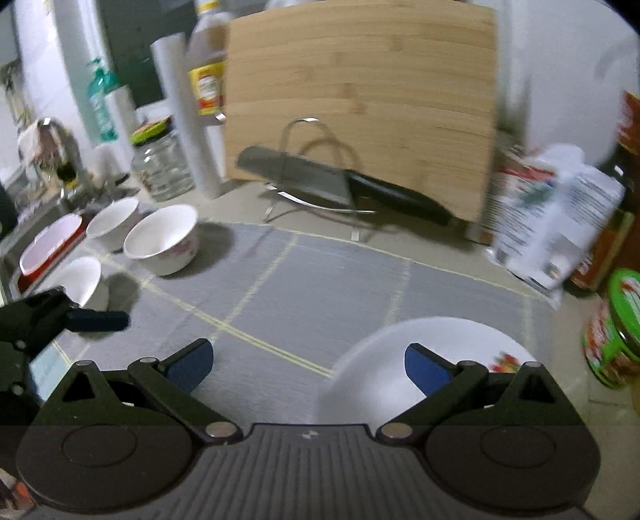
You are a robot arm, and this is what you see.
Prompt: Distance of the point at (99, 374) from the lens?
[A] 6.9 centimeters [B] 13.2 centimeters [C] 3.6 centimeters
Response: A

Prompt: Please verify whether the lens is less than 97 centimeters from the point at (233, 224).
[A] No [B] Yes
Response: B

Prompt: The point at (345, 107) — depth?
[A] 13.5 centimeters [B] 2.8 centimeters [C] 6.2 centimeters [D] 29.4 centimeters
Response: D

